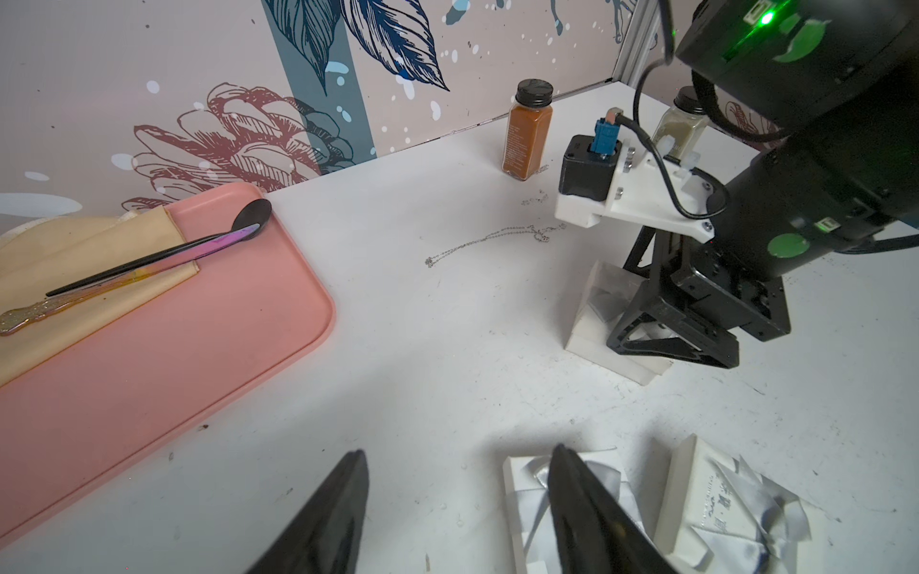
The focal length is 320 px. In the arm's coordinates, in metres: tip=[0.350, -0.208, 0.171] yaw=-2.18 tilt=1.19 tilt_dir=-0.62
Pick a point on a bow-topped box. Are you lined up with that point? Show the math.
Bow-topped box: pixel (735, 524)
Going straight down, the gripper lands at: (451, 529)
Gap right in the image ≈ 0.165 m
Gap up in the image ≈ -0.002 m
Image right, in the arm's axes = (cos(yaw), sin(yaw)) = (cos(-2.18), sin(-2.18)) = (-0.572, -0.820)
Image up, in the arm's axes = (-sin(yaw), cos(yaw)) = (0.820, -0.572)
Move = gap right * image right + gap up * image up = 0.165 * (-0.572, -0.820) + (-0.002) * (0.820, -0.572) = (-0.096, -0.134) m
Goal = tip + move = (0.350, -0.208) + (-0.096, -0.134) = (0.254, -0.342) m
Length of the move = sqrt((-0.096)^2 + (-0.134)^2) = 0.165 m
Lined up (within 0.02 m)? 0.165 >= 0.02, so no
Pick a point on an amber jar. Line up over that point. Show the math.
Amber jar: pixel (531, 110)
Going straight down, the gripper lands at: (451, 529)
Gap right in the image ≈ 0.091 m
Gap up in the image ≈ 0.369 m
Image right, in the arm's axes = (cos(yaw), sin(yaw)) = (cos(-2.18), sin(-2.18)) = (-0.572, -0.820)
Image up, in the arm's axes = (-sin(yaw), cos(yaw)) = (0.820, -0.572)
Move = gap right * image right + gap up * image up = 0.091 * (-0.572, -0.820) + 0.369 * (0.820, -0.572) = (0.251, -0.286) m
Goal = tip + move = (0.350, -0.208) + (0.251, -0.286) = (0.601, -0.494) m
Length of the move = sqrt(0.251^2 + (-0.286)^2) = 0.381 m
Lined up before moving (within 0.02 m)? 0.381 >= 0.02, so no
